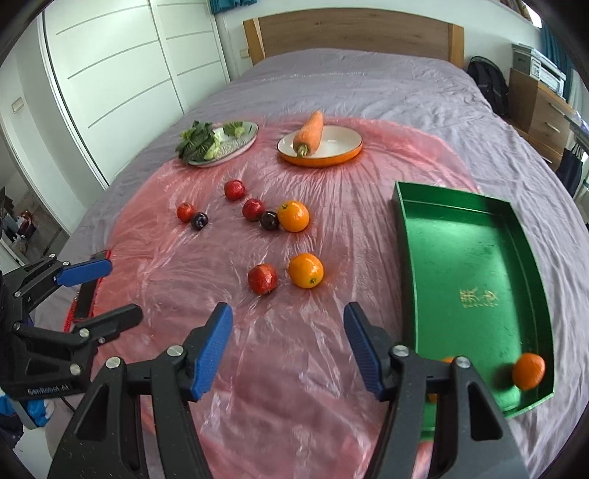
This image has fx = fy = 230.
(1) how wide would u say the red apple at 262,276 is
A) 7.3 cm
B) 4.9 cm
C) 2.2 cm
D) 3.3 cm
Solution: D
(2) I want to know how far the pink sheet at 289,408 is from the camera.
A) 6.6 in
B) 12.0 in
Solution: A
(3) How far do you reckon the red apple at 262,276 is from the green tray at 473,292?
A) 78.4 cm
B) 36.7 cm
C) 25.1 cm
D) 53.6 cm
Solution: C
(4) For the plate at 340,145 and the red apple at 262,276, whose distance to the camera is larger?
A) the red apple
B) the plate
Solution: B
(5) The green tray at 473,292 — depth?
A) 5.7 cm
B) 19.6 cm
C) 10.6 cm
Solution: B
